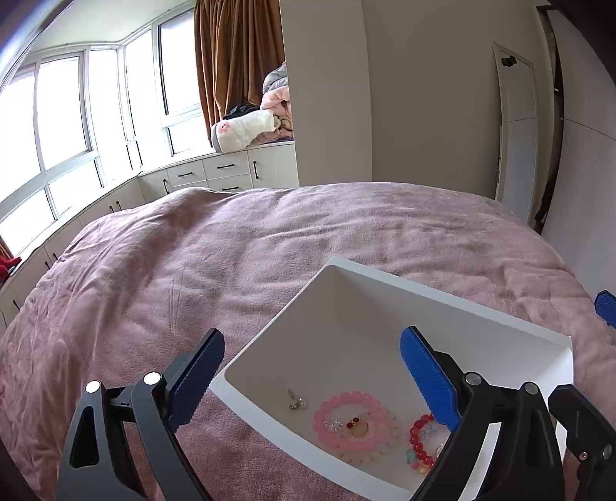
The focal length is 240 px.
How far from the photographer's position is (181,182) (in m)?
1.544

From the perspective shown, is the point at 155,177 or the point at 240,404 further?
the point at 155,177

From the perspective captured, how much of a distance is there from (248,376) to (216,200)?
23.88 inches

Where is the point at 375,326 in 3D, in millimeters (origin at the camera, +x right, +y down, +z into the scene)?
(76, 71, 262)

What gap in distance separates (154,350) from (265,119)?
144.1cm

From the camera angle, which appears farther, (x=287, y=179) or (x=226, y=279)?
(x=287, y=179)

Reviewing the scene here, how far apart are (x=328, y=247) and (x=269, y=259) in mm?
111

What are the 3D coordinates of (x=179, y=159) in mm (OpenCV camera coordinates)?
(-1041, -849, 1542)

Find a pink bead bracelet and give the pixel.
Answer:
[348,420]

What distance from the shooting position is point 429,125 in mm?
953

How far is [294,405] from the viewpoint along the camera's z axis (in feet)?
0.723

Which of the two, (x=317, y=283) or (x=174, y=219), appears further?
(x=174, y=219)

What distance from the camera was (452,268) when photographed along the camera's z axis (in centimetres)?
34.6

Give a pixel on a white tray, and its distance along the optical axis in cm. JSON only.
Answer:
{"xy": [462, 304], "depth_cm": 18.1}

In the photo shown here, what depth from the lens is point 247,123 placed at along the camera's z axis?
126.7 cm

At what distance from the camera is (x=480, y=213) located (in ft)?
1.605

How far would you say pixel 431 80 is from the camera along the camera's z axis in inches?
31.52

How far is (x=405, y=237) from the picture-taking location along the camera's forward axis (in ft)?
1.381

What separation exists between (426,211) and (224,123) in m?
1.426

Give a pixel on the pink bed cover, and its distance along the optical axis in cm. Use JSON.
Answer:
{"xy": [192, 269], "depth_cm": 38.7}
